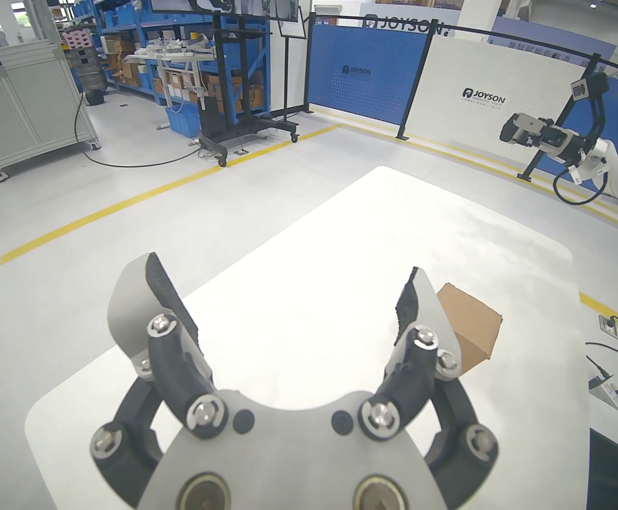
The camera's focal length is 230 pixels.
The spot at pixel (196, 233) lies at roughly 139 cm from the camera.
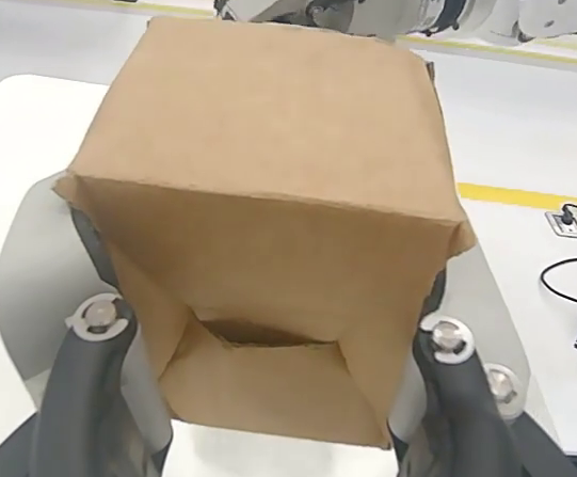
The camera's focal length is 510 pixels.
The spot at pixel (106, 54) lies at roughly 232 cm from the camera.
